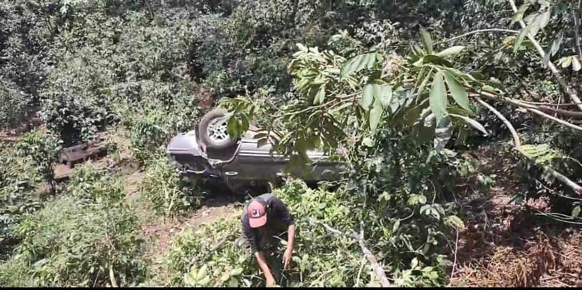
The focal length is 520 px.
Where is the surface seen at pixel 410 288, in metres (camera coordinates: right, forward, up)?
(0.69, 3.01, -0.83)

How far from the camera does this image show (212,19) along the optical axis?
9.95m

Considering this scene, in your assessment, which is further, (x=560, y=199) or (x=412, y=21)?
(x=412, y=21)

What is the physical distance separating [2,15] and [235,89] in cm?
692

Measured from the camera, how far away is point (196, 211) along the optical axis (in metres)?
6.02

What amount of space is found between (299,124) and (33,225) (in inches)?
138

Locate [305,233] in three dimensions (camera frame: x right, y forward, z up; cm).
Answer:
(11, 401, -68)

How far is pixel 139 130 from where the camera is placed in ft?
23.7

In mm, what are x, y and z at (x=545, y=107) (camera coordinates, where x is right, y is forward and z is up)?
(1440, 2930, 212)

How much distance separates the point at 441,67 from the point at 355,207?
2.12 m

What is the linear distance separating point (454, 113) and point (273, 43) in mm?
6602

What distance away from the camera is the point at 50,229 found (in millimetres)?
4855

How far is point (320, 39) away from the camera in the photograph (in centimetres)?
831

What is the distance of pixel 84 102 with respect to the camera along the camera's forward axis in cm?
892

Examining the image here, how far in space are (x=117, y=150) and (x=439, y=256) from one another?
5906 millimetres

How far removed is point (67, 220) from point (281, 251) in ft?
7.60

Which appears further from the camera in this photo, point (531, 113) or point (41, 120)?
point (41, 120)

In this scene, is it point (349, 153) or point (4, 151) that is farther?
point (4, 151)

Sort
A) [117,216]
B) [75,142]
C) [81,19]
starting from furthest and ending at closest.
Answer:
1. [81,19]
2. [75,142]
3. [117,216]

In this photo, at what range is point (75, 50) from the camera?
11.3 meters

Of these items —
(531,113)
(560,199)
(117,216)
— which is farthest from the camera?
(117,216)

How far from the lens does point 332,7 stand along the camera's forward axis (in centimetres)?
895

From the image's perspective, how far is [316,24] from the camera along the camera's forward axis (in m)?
8.70
